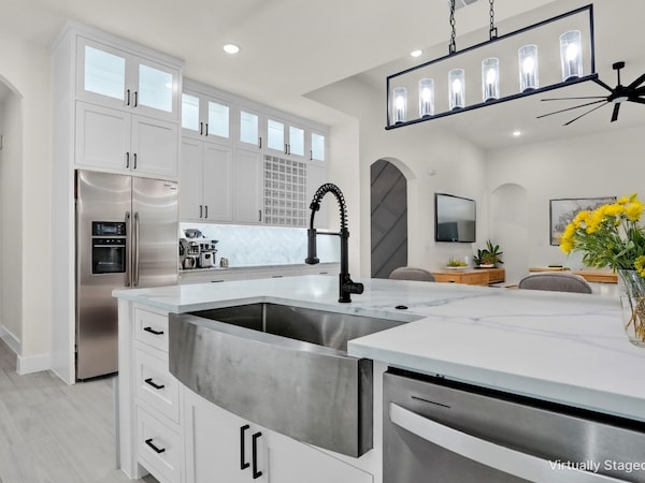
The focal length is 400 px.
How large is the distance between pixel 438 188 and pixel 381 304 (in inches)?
220

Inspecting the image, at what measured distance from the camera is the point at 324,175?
18.1ft

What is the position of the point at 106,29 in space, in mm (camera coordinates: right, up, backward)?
(-1758, 1733, -3250)

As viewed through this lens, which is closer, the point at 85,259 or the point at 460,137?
the point at 85,259

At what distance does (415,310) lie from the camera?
53.5 inches

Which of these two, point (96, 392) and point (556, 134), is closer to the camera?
point (96, 392)

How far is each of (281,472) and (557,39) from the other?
14.7 ft

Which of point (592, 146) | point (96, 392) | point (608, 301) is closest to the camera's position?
point (608, 301)

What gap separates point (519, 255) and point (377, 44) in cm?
599

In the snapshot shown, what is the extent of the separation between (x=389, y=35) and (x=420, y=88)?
3.71ft

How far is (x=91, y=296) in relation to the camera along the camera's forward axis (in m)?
3.27

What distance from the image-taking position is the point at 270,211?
487 cm

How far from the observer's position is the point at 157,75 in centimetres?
367

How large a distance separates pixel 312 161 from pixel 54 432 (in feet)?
13.1

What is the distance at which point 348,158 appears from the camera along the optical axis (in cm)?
535

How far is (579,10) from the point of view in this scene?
6.46 feet

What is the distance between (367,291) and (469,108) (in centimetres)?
126

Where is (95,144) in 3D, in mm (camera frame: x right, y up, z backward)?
(-1859, 796, -3267)

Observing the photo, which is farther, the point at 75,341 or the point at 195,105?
the point at 195,105

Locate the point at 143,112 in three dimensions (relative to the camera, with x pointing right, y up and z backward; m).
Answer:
(-1.59, 1.15, -3.54)

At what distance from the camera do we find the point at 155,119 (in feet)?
11.9

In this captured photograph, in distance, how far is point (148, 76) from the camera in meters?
3.62

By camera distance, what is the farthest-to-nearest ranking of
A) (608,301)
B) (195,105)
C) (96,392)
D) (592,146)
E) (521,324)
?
(592,146)
(195,105)
(96,392)
(608,301)
(521,324)
